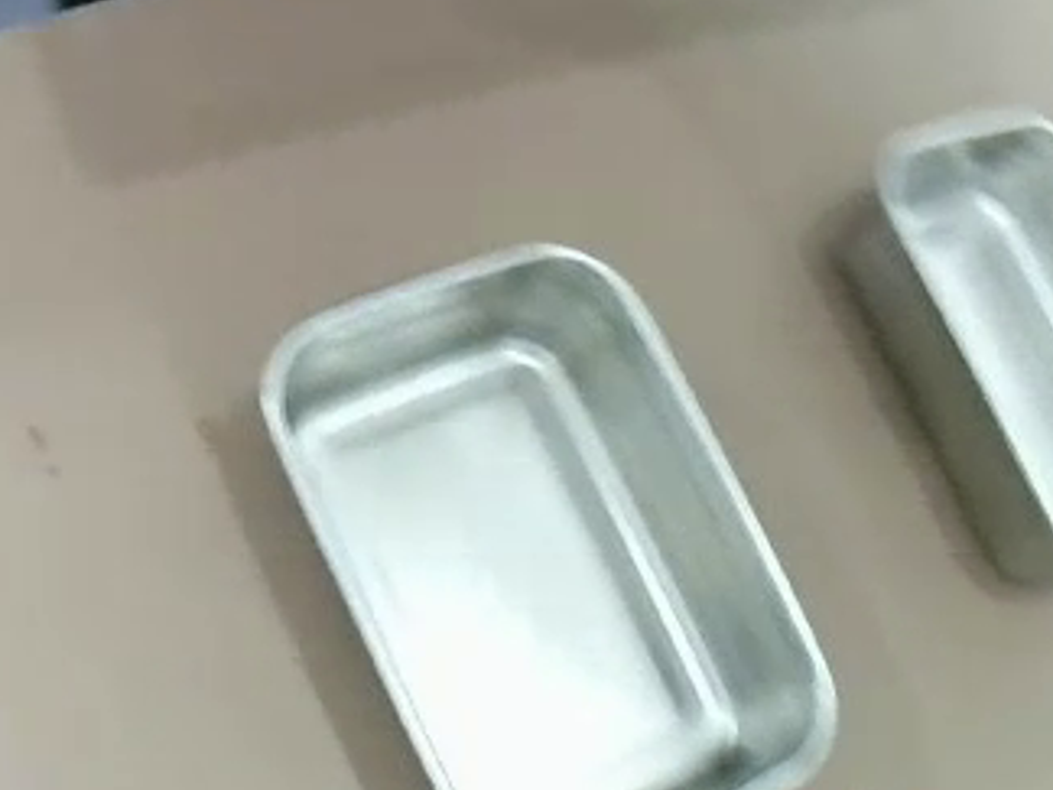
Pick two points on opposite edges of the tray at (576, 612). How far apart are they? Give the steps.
Physical size ≈ 11.3 cm
Edges: (373, 649), (730, 470)
Size in pixels = √((730 − 373)² + (649 − 470)²) = 399 px
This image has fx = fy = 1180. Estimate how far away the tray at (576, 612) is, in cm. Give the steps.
Depth = focal length × physical size ÷ size in pixels = 1180 × 11.3 ÷ 399 = 33.4 cm
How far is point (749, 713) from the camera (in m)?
0.323
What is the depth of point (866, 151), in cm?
36.8
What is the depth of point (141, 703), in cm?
29.4
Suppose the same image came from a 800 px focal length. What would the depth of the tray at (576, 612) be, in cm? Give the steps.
Depth = focal length × physical size ÷ size in pixels = 800 × 11.3 ÷ 399 = 22.7 cm
